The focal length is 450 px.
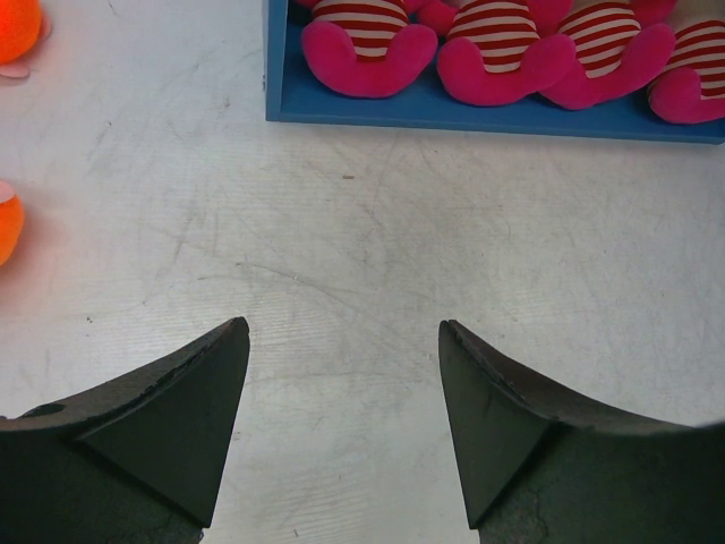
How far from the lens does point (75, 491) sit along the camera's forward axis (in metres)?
0.060

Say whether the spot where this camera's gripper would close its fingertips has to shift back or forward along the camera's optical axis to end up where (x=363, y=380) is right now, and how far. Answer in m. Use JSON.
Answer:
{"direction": "forward", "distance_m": 0.203}

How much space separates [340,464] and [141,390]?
0.276 metres

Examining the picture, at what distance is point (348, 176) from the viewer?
395 millimetres

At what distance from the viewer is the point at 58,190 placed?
1.114 ft

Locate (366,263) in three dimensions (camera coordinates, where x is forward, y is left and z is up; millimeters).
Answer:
(378, -5, 11)

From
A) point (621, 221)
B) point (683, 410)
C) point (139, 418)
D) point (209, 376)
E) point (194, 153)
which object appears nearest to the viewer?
point (139, 418)

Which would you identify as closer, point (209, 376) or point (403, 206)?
point (209, 376)

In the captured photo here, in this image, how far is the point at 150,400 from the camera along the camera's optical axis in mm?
81

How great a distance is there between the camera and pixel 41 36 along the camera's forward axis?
0.367 metres

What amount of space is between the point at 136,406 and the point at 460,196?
0.375 m

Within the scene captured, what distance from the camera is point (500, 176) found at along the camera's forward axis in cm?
42.9

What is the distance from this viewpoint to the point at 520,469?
0.075m

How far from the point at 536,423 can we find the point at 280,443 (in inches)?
11.49

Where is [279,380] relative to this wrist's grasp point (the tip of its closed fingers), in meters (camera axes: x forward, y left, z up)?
(0.190, 0.057, -0.061)

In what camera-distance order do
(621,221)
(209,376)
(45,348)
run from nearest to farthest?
(209,376) → (45,348) → (621,221)

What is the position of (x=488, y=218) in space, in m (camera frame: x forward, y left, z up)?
(0.414, -0.120, 0.055)

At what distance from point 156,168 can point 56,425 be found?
1.122 feet

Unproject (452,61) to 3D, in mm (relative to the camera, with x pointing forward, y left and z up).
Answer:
(369, -77, 179)

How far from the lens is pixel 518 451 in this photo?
0.076 m

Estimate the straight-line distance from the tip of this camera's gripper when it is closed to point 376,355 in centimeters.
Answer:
21.6

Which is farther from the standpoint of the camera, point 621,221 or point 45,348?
point 621,221

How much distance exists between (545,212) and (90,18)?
446 millimetres

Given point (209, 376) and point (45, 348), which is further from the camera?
point (45, 348)

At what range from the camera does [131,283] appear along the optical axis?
33.4 centimetres

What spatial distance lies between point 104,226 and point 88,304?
61 millimetres

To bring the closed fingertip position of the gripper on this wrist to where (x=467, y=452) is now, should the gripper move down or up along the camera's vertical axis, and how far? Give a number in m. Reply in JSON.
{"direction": "down", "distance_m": 0.027}
